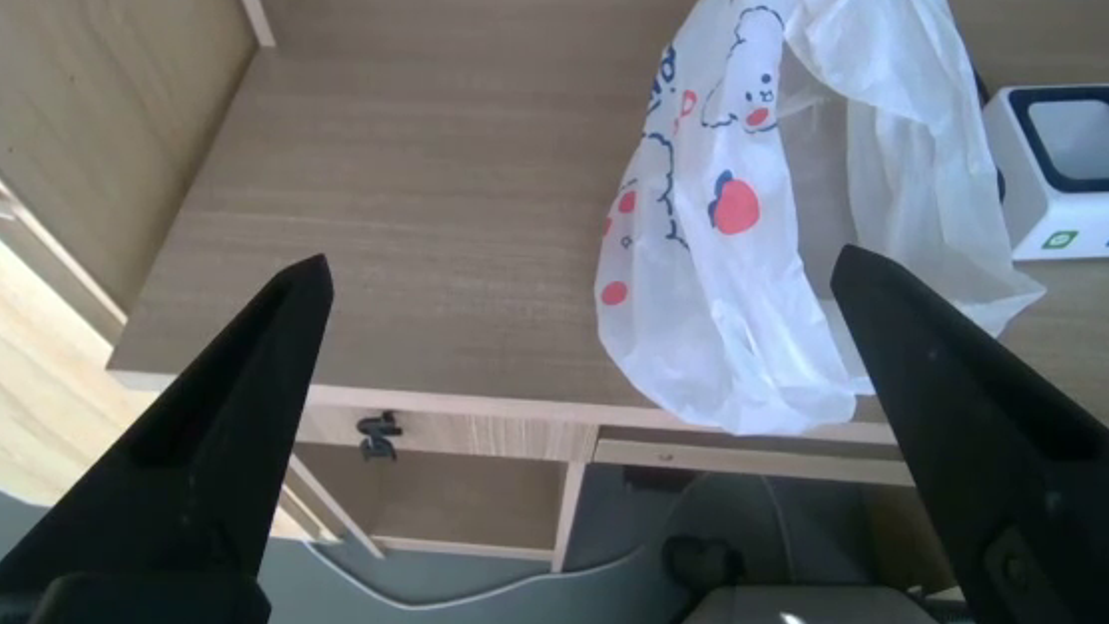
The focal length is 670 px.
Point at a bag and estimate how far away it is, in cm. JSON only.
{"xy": [812, 106], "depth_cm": 52.3}
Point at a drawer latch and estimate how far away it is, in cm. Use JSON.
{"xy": [379, 427], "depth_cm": 45.5}
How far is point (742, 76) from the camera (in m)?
0.331
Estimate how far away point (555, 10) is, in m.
0.636
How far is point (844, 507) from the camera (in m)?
1.083
